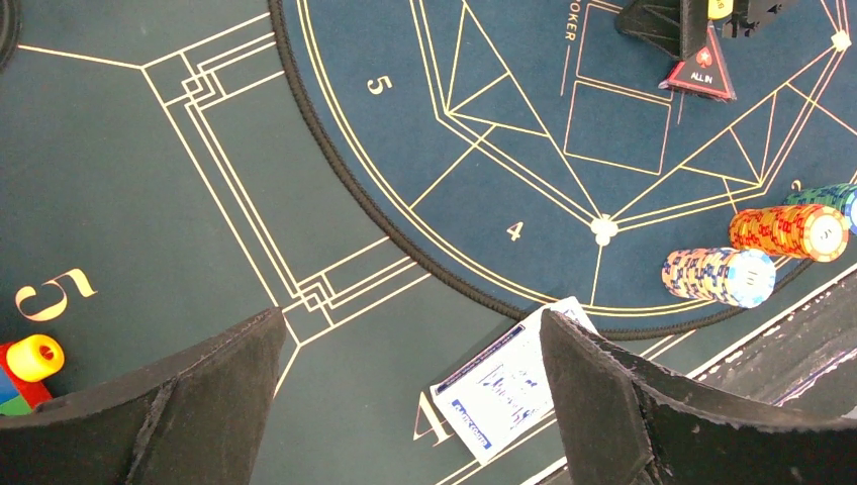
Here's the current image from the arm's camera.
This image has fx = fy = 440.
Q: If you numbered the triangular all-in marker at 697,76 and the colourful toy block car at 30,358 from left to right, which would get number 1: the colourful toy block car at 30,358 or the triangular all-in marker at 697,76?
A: The colourful toy block car.
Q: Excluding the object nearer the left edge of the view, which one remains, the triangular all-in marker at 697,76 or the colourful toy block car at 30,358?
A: The triangular all-in marker.
